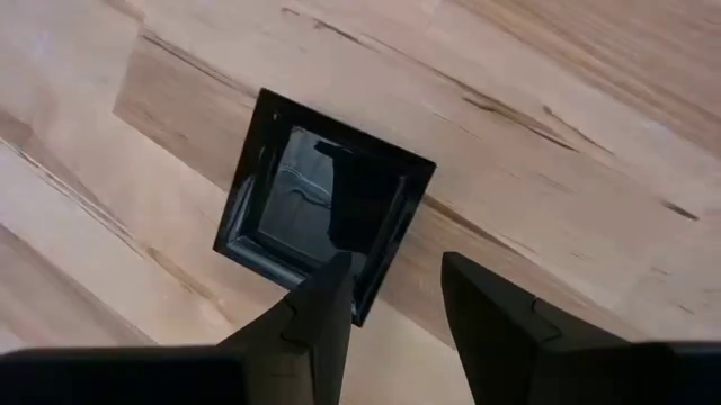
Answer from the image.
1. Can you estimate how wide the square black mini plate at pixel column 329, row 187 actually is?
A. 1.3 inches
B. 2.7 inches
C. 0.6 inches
B. 2.7 inches
